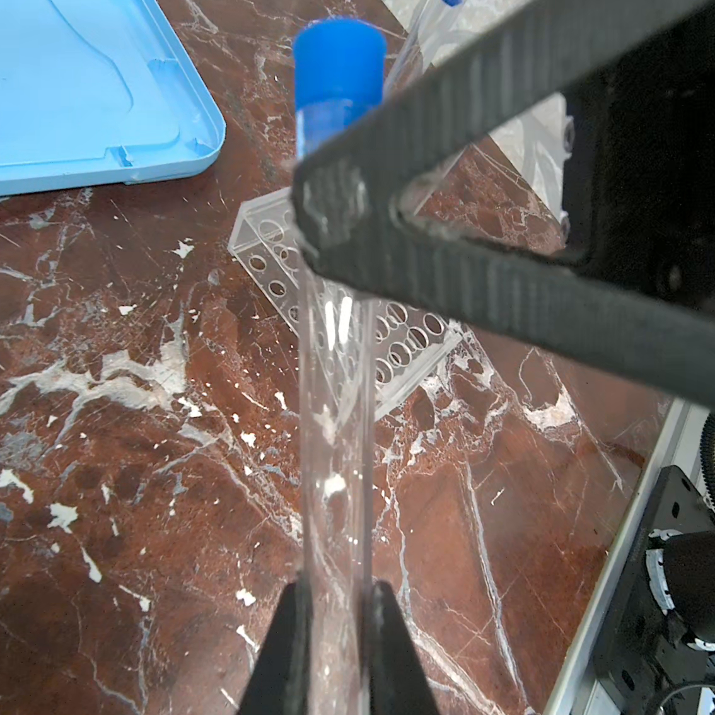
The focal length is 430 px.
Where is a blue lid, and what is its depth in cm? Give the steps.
Location: (340, 45)
Edges: (293, 63), (384, 64)
Span in the image = sqrt((384 - 293)^2 + (64 - 63)^2) = 91 px
Actual span: about 1.5 cm
Distance = focal length * actual span / span in the image = 430 * 1.5 / 91 = 7.1 cm
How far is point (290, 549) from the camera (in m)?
0.204
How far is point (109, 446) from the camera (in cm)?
18.8
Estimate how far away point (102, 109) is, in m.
0.255
